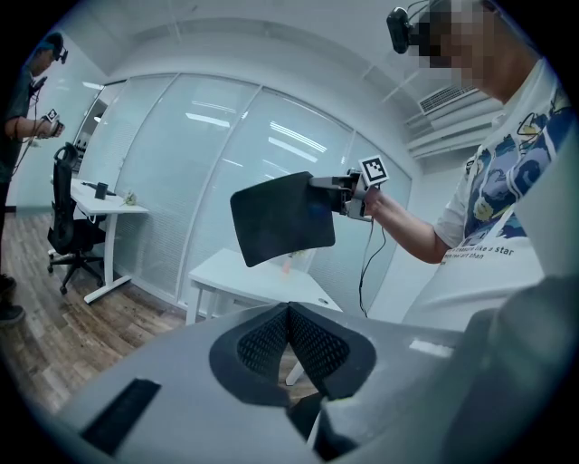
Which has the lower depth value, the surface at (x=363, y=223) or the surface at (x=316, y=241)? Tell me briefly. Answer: That's the surface at (x=316, y=241).
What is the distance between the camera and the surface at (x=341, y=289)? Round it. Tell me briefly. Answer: The depth is 1.5 m.
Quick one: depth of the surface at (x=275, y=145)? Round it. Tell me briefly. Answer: It's 1.2 m away.
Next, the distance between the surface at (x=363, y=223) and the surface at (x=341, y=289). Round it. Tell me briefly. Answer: approx 0.8 m
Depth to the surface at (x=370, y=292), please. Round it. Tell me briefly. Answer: Approximately 1.6 m.
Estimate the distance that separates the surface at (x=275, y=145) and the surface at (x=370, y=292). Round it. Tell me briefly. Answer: Straight line: 2.1 m.
